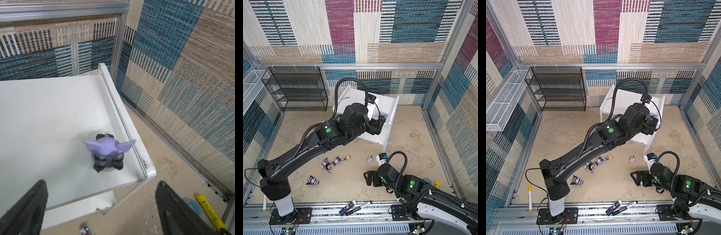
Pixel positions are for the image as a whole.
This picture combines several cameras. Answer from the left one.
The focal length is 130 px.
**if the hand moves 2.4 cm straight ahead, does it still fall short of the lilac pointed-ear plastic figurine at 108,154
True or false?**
true

